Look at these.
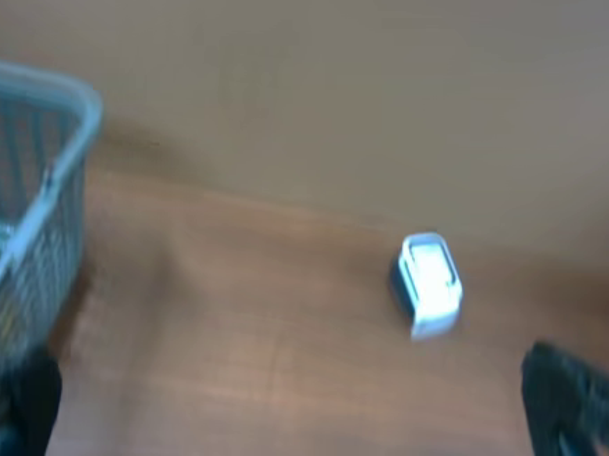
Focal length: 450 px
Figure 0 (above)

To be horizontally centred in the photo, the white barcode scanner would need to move left.
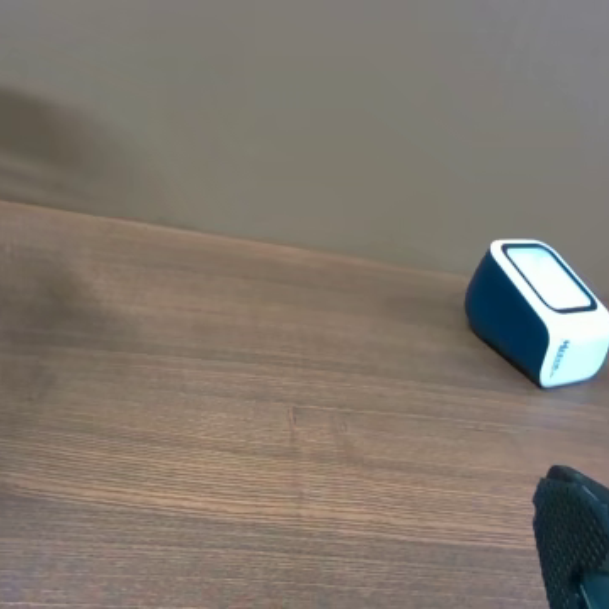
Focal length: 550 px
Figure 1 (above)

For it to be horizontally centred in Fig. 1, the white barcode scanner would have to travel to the left.
